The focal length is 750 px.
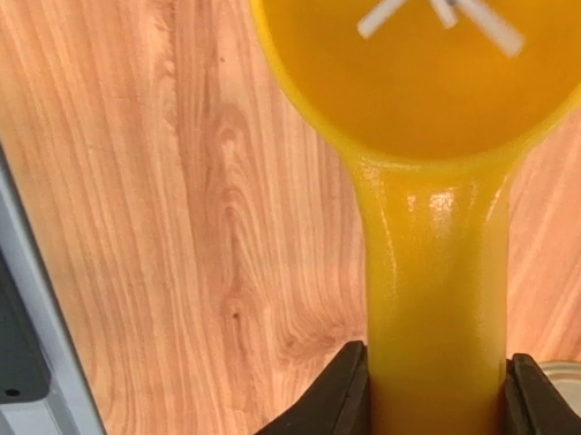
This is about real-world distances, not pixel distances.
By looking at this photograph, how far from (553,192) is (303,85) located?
0.226 meters

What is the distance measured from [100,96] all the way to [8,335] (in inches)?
5.40

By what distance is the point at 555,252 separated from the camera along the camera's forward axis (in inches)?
13.18

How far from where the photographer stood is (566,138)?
28.4 centimetres

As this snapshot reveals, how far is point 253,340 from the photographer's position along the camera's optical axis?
369mm

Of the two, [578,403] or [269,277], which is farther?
[578,403]

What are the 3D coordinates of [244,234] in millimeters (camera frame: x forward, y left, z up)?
(316, 17, -7)

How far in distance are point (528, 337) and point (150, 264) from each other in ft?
0.648

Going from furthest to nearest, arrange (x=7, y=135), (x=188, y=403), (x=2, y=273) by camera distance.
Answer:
(x=188, y=403) → (x=2, y=273) → (x=7, y=135)

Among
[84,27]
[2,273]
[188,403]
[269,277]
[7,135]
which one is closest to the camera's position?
[84,27]

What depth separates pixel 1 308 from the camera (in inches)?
13.11

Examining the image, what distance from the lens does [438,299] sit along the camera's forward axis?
10.9 centimetres

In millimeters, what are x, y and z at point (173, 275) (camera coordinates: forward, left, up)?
(332, 48, -25)

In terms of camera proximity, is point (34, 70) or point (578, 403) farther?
point (578, 403)

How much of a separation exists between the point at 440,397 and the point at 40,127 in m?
0.202

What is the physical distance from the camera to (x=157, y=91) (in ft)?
0.866

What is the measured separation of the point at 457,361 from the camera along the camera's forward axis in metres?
0.110

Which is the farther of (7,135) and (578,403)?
(578,403)

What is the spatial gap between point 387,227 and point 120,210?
0.688 feet

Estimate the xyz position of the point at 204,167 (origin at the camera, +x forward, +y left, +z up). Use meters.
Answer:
(0.289, 0.030, 0.018)

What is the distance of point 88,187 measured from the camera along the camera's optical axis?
0.294 metres

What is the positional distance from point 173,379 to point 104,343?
4.3 centimetres

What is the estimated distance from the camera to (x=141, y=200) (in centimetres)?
30.0
